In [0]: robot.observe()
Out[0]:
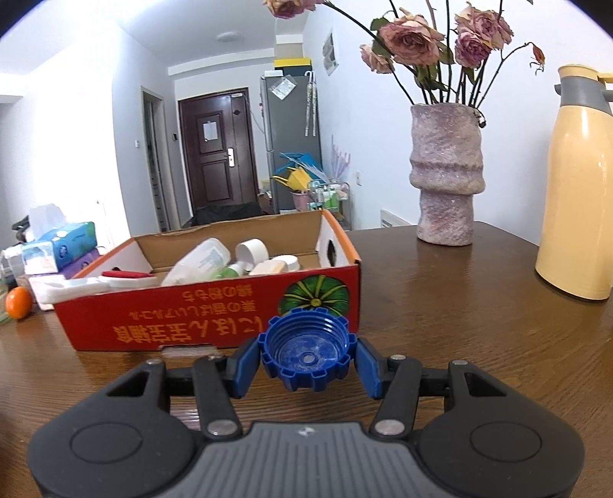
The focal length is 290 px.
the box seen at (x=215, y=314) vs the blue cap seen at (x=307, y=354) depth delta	9.5 cm
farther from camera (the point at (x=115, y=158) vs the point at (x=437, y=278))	the point at (x=115, y=158)
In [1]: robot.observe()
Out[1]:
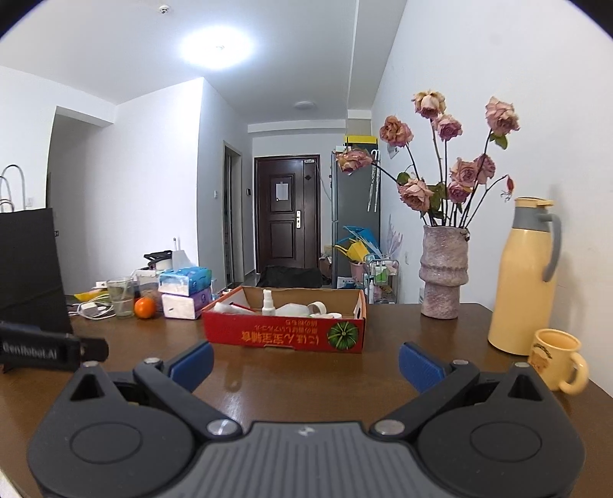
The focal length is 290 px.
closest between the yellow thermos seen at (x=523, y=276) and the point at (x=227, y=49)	the yellow thermos seen at (x=523, y=276)
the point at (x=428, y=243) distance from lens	68.7 cm
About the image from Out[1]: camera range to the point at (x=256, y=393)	40.3 cm
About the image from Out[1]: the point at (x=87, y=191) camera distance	289.6 cm
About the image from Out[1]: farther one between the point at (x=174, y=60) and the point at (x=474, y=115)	the point at (x=174, y=60)
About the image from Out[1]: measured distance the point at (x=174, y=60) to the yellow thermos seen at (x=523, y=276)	330.1 cm
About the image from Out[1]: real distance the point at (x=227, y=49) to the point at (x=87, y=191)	258.4 cm
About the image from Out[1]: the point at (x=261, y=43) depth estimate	203.8 cm
